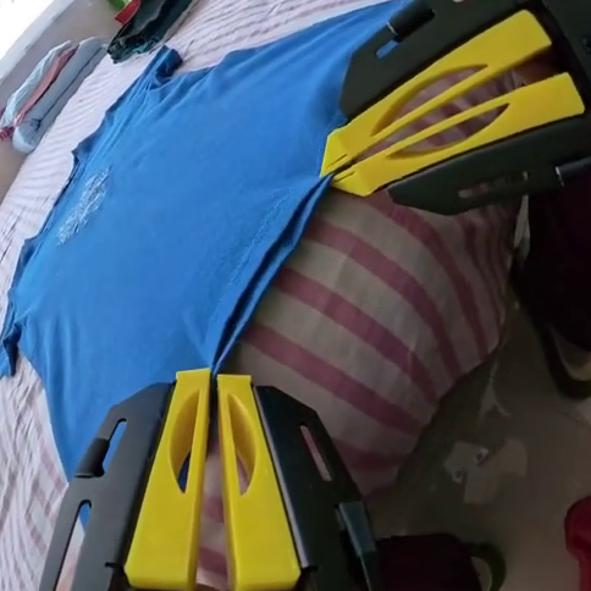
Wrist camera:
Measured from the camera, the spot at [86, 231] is 48.0 cm away.
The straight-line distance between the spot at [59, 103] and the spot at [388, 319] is 201.5 cm.
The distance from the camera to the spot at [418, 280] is 25.8 cm.
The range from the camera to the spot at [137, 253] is 35.9 cm.
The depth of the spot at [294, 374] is 22.2 cm.
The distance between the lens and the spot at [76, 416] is 30.0 cm.
